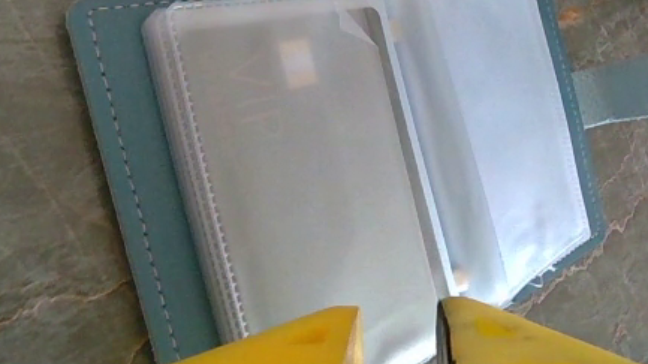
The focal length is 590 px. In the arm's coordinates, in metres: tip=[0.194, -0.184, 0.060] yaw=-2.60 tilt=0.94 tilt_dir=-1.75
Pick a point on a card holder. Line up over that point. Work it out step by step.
Card holder: pixel (340, 186)
Going straight down, the gripper lands at: (278, 308)
Offset right in the picture ≈ 0.015 m
Offset up in the picture ≈ 0.026 m
Picture right, in the arm's axes = (cos(yaw), sin(yaw)) = (cos(-2.60), sin(-2.60)) = (-0.857, -0.516)
Picture up, in the arm's axes = (-sin(yaw), cos(yaw)) = (0.516, -0.857)
Move = offset right * picture right + offset up * picture up = 0.015 * (-0.857, -0.516) + 0.026 * (0.516, -0.857) = (0.001, -0.030) m
Target = tip + move = (0.194, -0.184) + (0.001, -0.030) = (0.195, -0.214) m
Distance to move = sqrt(0.001^2 + (-0.030)^2) = 0.030 m
Already lined up (within 0.02 m)? 0.030 >= 0.02, so no
